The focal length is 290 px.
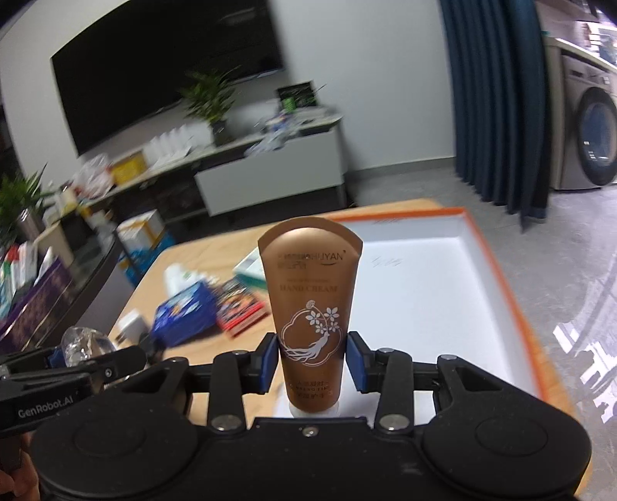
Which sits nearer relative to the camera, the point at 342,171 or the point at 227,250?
the point at 227,250

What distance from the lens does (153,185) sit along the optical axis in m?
1.25

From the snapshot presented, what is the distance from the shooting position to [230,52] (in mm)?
1092

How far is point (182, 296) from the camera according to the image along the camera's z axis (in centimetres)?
35.4

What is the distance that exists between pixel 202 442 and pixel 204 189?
125.9cm

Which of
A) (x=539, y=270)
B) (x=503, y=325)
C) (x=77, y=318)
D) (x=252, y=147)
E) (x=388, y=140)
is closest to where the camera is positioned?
(x=503, y=325)

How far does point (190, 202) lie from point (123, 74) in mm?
905

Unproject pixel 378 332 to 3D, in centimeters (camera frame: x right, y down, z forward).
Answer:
(7.4, 6.9, 30.2)

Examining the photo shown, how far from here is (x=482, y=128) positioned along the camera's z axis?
107.5cm

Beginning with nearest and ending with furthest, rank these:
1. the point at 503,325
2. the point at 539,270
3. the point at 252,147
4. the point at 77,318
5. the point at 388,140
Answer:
the point at 503,325
the point at 77,318
the point at 539,270
the point at 252,147
the point at 388,140

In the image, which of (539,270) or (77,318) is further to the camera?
(539,270)

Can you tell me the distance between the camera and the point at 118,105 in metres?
1.16

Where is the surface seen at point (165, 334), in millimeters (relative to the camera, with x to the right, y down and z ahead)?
(-187, 83, 326)

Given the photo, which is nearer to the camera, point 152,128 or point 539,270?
point 539,270

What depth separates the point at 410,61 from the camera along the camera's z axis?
1.22 metres

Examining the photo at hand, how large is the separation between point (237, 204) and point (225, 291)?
91.5 cm

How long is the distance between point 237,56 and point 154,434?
62.02 inches

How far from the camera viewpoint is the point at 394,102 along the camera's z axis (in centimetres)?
138.1

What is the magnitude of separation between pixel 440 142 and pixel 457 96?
1.215ft

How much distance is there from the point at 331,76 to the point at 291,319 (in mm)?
1585

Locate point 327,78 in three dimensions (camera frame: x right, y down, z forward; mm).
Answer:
(89, -1029, 1291)

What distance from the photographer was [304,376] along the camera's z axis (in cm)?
11.8

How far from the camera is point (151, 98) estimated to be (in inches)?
46.18
